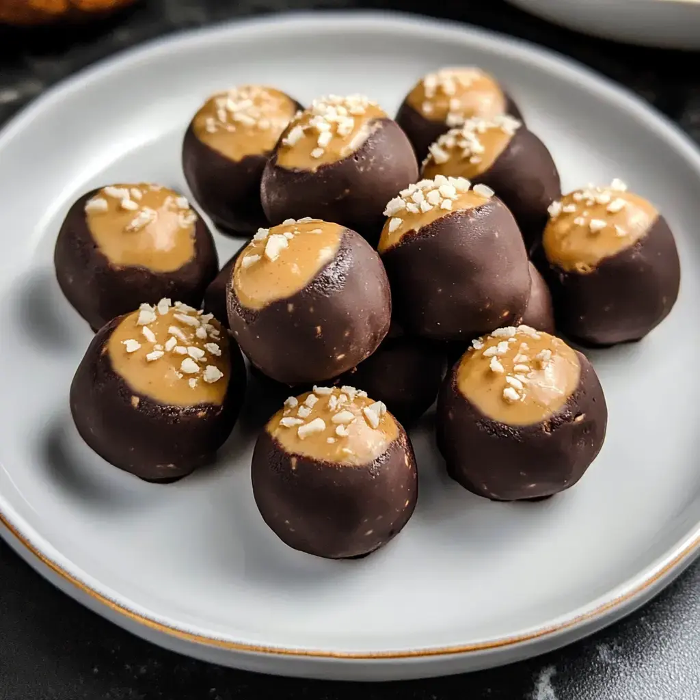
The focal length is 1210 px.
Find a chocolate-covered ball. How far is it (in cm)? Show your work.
Position in the image: (158, 391)
Opposite edges: (108, 461), (211, 317)
Apparent size = √((211 − 108)² + (461 − 317)²) = 177 px
True size ≈ 3.1 cm
Distance from the camera = focal length × true size ÷ apparent size = 1210 × 3.1 ÷ 177 = 21.2 cm
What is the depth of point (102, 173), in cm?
26.5
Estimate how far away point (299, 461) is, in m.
0.20
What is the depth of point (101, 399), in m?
0.21
